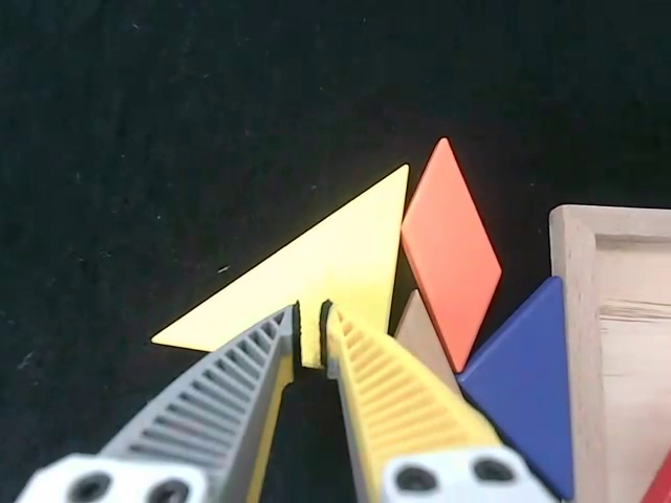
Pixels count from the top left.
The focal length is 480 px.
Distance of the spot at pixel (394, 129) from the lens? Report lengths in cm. About 16.3 cm from the camera.
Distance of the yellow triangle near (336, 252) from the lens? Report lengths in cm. About 14.7 cm from the camera.
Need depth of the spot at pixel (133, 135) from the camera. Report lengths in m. Estimated at 0.159 m.
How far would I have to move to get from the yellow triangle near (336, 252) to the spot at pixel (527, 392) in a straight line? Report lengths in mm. Approximately 71 mm.
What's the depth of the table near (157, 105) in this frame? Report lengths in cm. Its depth is about 16.1 cm.
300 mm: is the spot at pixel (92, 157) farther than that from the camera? nope
